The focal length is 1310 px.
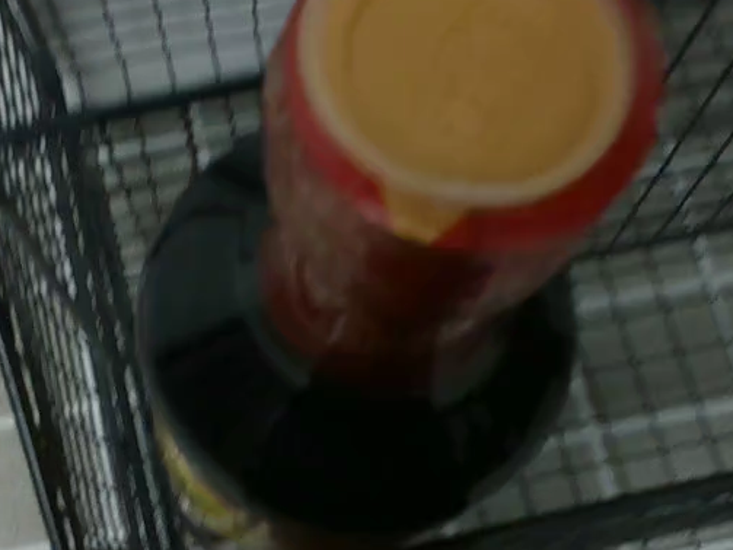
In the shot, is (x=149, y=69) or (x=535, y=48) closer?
(x=535, y=48)

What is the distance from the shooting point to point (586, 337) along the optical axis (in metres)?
0.408

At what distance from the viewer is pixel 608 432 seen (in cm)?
39.8

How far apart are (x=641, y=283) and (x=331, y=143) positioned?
31.9 centimetres

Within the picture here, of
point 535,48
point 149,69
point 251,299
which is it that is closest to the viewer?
point 535,48

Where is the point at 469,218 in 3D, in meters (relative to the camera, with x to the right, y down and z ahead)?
(0.008, -0.005, 0.108)

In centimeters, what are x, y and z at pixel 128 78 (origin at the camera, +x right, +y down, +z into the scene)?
(-7.3, -6.0, 40.4)

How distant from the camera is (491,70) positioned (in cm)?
11.1

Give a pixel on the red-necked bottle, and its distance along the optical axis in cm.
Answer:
[411,219], 10.8 cm

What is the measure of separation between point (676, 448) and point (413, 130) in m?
0.310

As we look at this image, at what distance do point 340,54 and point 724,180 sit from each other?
339 millimetres

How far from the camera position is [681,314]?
41.1cm

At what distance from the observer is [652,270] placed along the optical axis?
0.415m

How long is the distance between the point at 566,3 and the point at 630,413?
301mm

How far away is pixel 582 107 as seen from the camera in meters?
0.110

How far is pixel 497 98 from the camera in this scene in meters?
0.110

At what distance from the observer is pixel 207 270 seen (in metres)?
0.175
